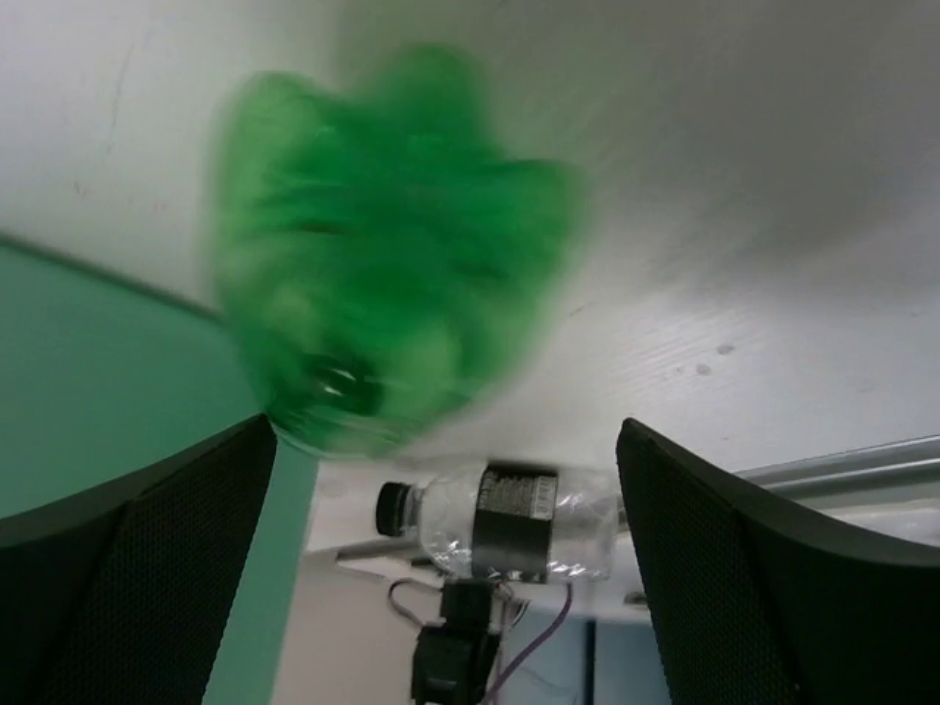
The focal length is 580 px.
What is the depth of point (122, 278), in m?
0.20
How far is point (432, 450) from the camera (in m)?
0.33
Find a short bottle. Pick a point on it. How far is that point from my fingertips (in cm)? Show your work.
Where the fingertips would meet: at (445, 425), depth ≈ 14.9 cm
Short bottle: at (491, 520), depth ≈ 30.8 cm
Forward = object depth - fingertip depth = 30.8 - 14.9 = 15.9 cm
Right of the fingertips ≈ 1.7 cm
Down from the fingertips ≈ 6.9 cm
Distance = √(forward² + right² + down²) = √(15.9² + 1.7² + 6.9²) = 17.4 cm
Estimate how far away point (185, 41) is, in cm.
11.1
